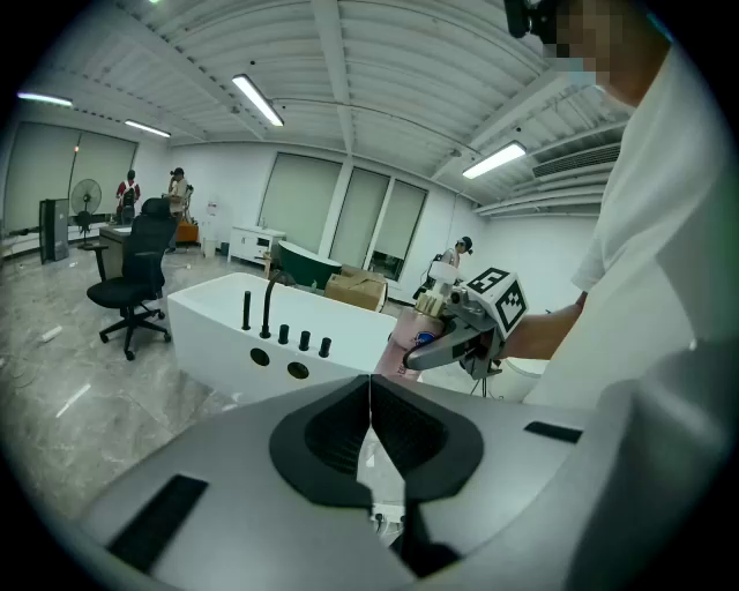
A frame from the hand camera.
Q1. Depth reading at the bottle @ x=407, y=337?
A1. 0.21 m

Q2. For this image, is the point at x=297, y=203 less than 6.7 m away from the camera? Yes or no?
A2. yes

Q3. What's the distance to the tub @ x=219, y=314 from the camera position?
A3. 0.74 m

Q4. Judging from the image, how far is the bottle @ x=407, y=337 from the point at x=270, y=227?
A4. 4.08 m

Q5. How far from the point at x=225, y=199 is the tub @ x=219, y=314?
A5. 3.96 m

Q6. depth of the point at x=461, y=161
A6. 2.18 m

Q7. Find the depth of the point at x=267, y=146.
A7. 2.75 m

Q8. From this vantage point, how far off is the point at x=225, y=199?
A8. 2.95 m

